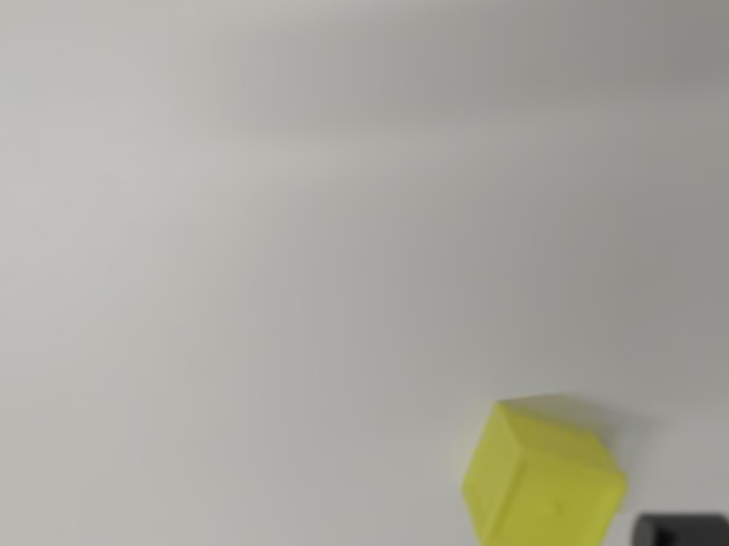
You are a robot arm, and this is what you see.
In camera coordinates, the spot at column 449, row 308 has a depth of 41.0 cm.
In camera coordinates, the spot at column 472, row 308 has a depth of 41.1 cm.
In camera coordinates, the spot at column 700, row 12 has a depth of 38.4 cm.
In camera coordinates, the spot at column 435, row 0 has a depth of 37.7 cm.
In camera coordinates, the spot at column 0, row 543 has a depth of 42.9 cm.
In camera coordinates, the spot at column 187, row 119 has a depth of 38.4 cm.
